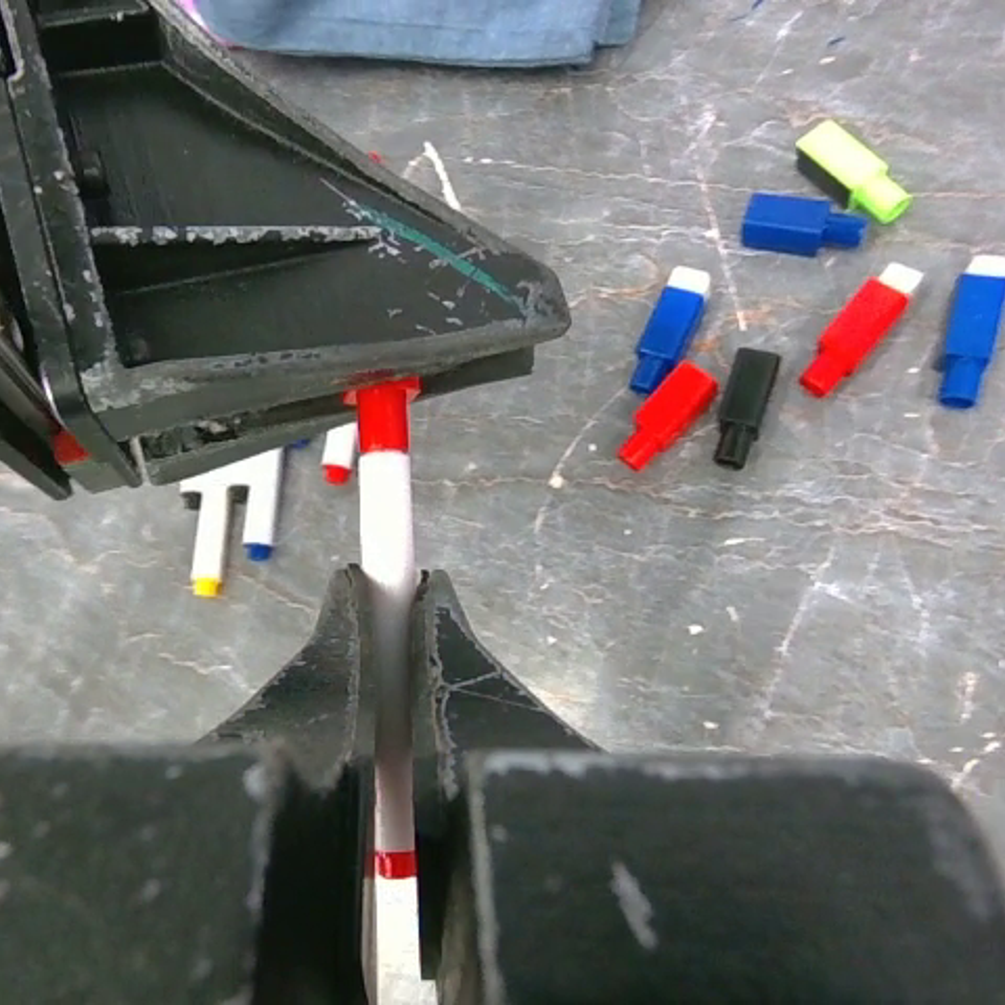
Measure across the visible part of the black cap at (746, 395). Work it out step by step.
Physical size ≈ 3.4 cm
Edges: (725, 464), (761, 351)
Size in pixels = √((761 − 725)² + (464 − 351)²) = 119 px
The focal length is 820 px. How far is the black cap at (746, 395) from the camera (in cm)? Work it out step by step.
Depth = focal length × physical size / size in pixels = 820 × 3.4 / 119 = 23.4 cm
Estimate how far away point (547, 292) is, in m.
0.144
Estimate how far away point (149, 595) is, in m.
0.300
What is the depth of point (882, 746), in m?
0.203
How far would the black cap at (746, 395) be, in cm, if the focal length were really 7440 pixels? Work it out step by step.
Depth = focal length × physical size / size in pixels = 7440 × 3.4 / 119 = 212.6 cm
